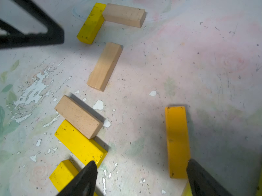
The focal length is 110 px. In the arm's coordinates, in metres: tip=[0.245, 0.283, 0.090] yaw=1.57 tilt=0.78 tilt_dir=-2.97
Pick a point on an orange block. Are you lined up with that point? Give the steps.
Orange block: pixel (178, 142)
Where the gripper would land if it went straight down: (148, 152)
Offset right in the image: about 0.044 m
Offset up in the image: about 0.015 m
Image right, in the arm's axes = (cos(yaw), sin(yaw)) = (cos(1.57), sin(1.57)) = (0.001, 1.000)
Image up, in the arm's axes = (-sin(yaw), cos(yaw)) = (-1.000, 0.001)
Move = offset right * image right + offset up * image up = 0.044 * (0.001, 1.000) + 0.015 * (-1.000, 0.001) = (-0.015, 0.044) m
New position = tip + move = (0.245, 0.283) + (-0.015, 0.044) = (0.230, 0.327) m
Distance to move = sqrt((-0.015)^2 + 0.044^2) = 0.046 m
Lined up (within 0.02 m)? 0.046 >= 0.02, so no
